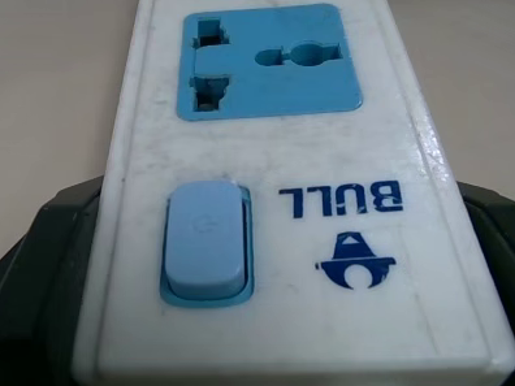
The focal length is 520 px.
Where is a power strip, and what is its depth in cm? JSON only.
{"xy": [289, 282], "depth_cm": 6.6}
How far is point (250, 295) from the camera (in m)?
0.07
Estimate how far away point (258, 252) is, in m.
0.07
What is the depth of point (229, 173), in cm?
7.7
